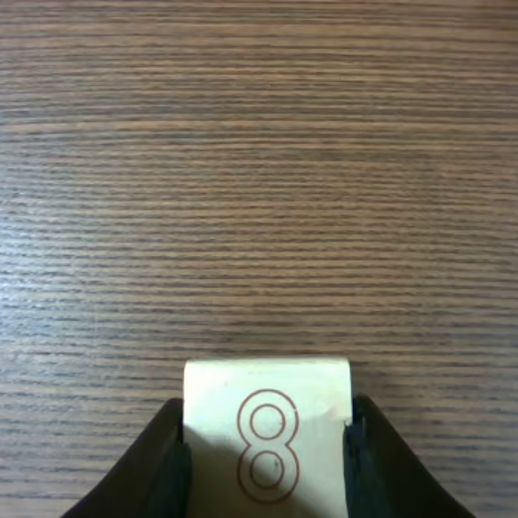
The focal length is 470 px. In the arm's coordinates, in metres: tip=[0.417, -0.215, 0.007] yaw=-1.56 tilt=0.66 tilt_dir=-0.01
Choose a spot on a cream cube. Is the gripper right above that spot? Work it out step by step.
Cream cube: at (268, 433)
Spot straight below the gripper: (267, 425)
Offset right in the picture ≈ 0.000 m
Offset up in the picture ≈ 0.000 m
Picture right, in the arm's axes = (cos(yaw), sin(yaw)) = (cos(-1.56), sin(-1.56)) = (0.011, -1.000)
Picture up, in the arm's axes = (-sin(yaw), cos(yaw)) = (1.000, 0.011)
Move = offset right × picture right + offset up × picture up = 0.000 × (0.011, -1.000) + 0.000 × (1.000, 0.011) = (0.000, 0.000) m
Target = tip + move = (0.417, -0.215) + (0.000, 0.000) = (0.417, -0.215) m
Distance to move = √(0.000² + 0.000²) = 0.000 m
Lined up (within 0.02 m)? 0.000 < 0.02, so yes
